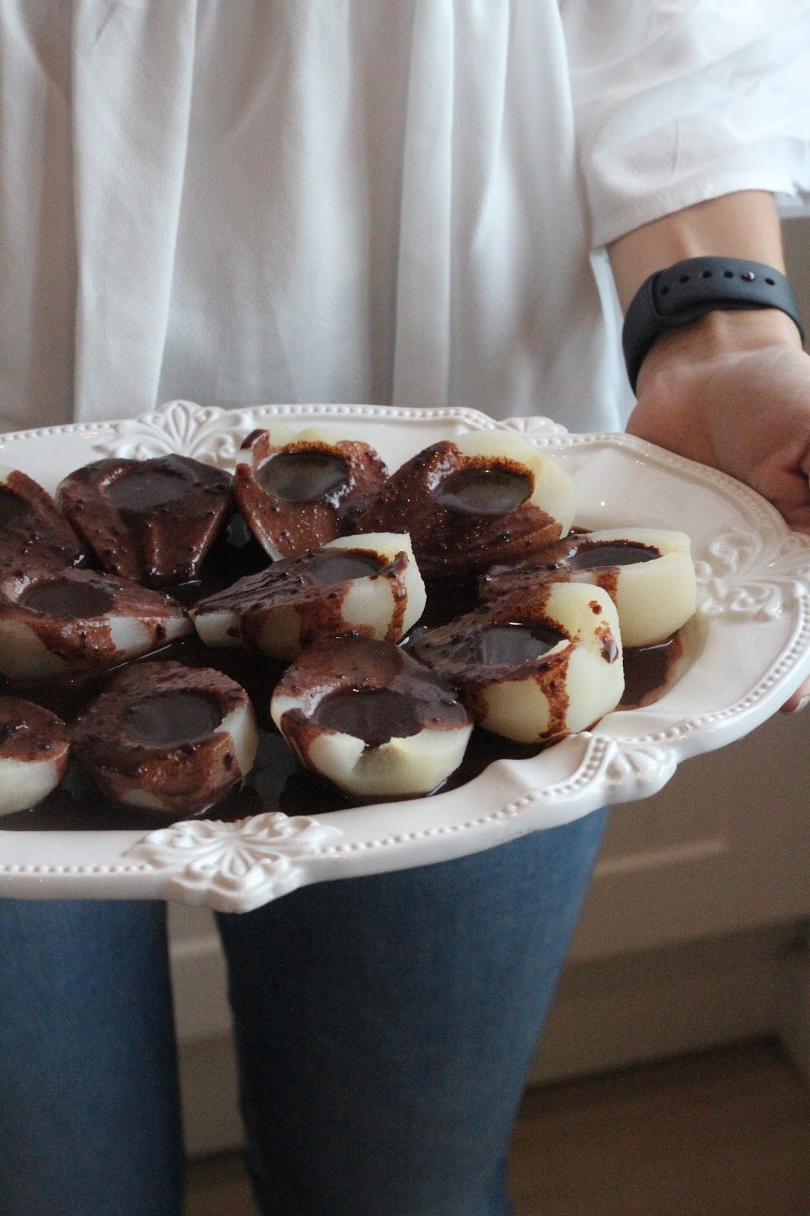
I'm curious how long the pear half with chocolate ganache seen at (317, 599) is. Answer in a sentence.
The true length of the pear half with chocolate ganache seen at (317, 599), not its pixel size, is 7.3 cm.

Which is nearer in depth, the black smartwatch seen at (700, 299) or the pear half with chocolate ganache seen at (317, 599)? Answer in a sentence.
Looking at the black smartwatch seen at (700, 299) and the pear half with chocolate ganache seen at (317, 599), what sits nearer the lens is the pear half with chocolate ganache.

